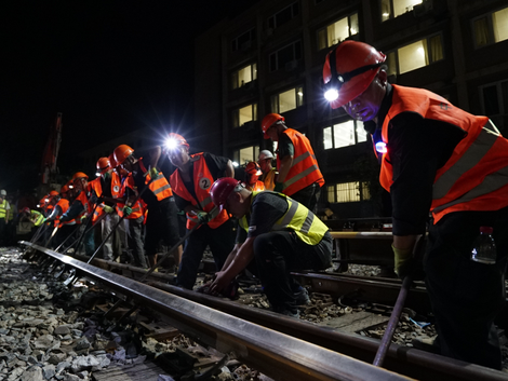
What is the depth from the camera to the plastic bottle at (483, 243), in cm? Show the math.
Edge pixels: (484, 226), (484, 263)
Physical size parallel to the image plane ≈ 15.4 cm
Size in pixels = 263 - 226 = 37 px
Focal length ≈ 340 px
Distance from the camera = focal length * physical size / size in pixels = 340 * 15.4 / 37 = 141.5 cm
